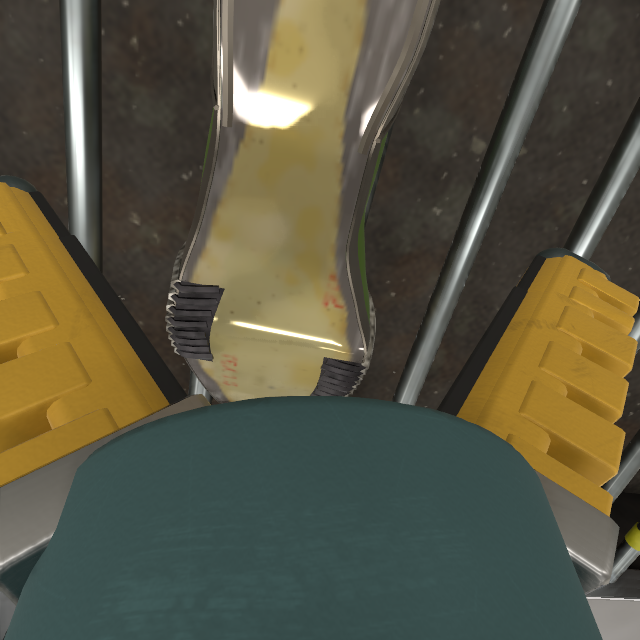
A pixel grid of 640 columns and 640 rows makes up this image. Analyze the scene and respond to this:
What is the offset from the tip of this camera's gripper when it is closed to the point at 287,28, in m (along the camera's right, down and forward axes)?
(-0.003, -0.063, 0.004)

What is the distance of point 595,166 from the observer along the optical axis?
0.315m

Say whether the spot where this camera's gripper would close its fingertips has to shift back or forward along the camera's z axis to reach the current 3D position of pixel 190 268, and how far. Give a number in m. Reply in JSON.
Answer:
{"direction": "forward", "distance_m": 0.043}

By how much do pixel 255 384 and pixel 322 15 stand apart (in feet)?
0.465

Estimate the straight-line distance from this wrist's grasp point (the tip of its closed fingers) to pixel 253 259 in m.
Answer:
0.044

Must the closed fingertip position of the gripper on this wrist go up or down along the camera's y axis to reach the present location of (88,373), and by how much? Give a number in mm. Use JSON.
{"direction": "down", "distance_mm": 21}

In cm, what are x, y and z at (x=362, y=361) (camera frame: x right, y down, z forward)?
(1.7, 1.6, 18.4)

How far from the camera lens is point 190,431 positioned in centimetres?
4.6

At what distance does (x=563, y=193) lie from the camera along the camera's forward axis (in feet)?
1.060

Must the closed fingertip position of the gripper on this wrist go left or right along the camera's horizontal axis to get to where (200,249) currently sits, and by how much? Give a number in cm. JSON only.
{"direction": "left", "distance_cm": 3.5}

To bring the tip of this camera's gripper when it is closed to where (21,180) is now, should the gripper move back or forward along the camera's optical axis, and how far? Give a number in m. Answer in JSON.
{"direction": "back", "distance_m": 0.022}

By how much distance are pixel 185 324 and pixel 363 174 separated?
8.4 centimetres

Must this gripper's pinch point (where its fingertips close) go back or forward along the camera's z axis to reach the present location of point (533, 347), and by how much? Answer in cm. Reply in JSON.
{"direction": "back", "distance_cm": 3.2}

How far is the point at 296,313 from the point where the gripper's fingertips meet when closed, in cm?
5.2

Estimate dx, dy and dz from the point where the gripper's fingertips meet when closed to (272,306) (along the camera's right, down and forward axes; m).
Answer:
(-0.012, 0.009, 0.050)

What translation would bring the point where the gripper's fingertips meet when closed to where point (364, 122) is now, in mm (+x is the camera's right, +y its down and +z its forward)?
(18, -43, 15)

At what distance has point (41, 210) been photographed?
0.302 ft

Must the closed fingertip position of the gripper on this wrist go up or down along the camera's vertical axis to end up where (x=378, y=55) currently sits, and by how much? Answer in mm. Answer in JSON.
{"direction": "up", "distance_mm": 57}

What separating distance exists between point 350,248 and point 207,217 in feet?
0.157

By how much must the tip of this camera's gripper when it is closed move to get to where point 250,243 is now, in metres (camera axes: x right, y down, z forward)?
(-0.018, -0.012, 0.036)
